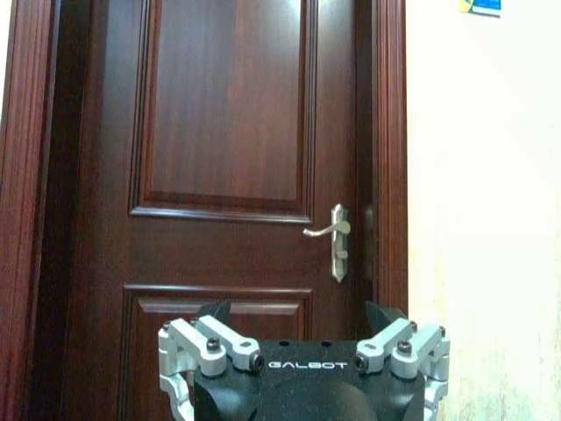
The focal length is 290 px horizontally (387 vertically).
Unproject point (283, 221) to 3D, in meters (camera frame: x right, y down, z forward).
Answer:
(-0.002, 0.013, 0.757)

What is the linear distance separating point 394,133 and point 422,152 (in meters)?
0.084

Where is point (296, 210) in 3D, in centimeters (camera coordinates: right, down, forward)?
(3.3, -1.0, 76.3)

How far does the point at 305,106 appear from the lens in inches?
30.85

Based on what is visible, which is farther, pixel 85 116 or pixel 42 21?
pixel 85 116

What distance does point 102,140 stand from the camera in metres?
0.708

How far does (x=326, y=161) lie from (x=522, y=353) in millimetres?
602

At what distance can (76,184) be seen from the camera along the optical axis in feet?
2.250

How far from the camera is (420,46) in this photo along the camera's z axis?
723 mm

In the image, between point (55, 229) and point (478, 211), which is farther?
point (478, 211)

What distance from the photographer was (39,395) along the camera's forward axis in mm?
599

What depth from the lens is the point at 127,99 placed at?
72.4 cm

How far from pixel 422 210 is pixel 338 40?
41.8 cm

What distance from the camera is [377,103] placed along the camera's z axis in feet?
2.317

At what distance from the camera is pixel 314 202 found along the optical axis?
0.771m

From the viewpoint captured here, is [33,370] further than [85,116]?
No

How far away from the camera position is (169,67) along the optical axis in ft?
2.438

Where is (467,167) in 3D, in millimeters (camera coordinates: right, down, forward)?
(462, -90, 719)

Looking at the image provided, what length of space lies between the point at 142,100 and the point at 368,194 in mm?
603

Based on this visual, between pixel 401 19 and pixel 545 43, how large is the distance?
1.347 ft

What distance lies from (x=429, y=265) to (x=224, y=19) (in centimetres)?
71.0
